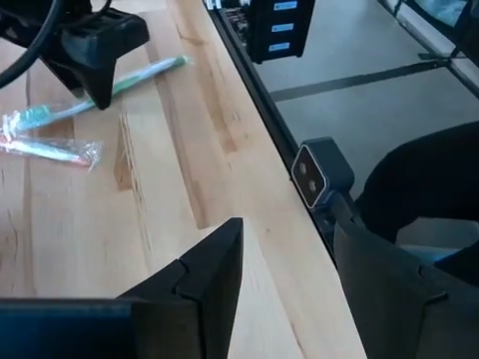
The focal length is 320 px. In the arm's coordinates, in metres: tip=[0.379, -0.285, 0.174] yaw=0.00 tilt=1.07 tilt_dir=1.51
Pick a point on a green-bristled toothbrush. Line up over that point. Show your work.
Green-bristled toothbrush: pixel (31, 119)
Where the gripper would land: (250, 352)
Gap right in the image ≈ -0.213 m
Gap up in the image ≈ 0.182 m
Image right, in the arm's axes = (cos(yaw), sin(yaw)) = (cos(0.00), sin(0.00)) = (1.000, 0.000)
Image up, in the arm's axes = (-sin(yaw), cos(yaw)) = (0.000, 1.000)
Move = gap right · image right + gap up · image up = -0.213 · (1.000, 0.000) + 0.182 · (0.000, 1.000) = (-0.213, 0.182) m
Goal = tip + move = (0.379, -0.285) + (-0.213, 0.182) = (0.166, -0.103) m
Length of the move = √((-0.213)² + 0.182²) = 0.280 m
Lined up already (within 0.02 m)? 0.280 ≥ 0.02, so no
